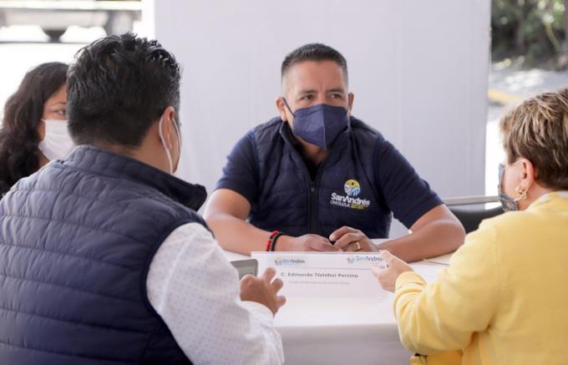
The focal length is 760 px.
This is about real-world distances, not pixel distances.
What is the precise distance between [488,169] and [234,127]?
11.4 feet

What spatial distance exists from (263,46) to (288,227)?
1.43 m

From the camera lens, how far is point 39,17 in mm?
7438

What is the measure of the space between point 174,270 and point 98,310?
16cm

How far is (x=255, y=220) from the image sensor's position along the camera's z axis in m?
3.00

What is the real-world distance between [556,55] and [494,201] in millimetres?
10908

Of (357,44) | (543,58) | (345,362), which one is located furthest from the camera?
(543,58)

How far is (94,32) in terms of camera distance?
7.95 meters

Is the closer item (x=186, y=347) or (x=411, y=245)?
(x=186, y=347)

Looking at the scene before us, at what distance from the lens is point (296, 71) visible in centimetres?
294

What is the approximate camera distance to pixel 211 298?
1388 millimetres

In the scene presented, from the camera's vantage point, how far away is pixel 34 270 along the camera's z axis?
1.44 meters

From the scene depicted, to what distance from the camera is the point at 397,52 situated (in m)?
4.16

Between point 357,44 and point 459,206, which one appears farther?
point 357,44

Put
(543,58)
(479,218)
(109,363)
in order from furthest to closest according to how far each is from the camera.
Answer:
(543,58) → (479,218) → (109,363)

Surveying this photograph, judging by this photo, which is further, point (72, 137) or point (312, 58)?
point (312, 58)

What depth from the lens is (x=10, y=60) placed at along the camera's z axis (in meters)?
7.02

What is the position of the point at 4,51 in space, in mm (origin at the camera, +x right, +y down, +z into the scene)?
(-2714, -1274, 7383)

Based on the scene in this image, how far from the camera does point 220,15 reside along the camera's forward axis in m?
3.94

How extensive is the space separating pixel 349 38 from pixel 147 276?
2.97 metres

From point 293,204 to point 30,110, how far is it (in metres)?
1.02

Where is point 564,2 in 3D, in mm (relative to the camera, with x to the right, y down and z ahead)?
(1285, -823, 3484)

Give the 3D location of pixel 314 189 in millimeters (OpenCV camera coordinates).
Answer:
(115, 25, 2869)
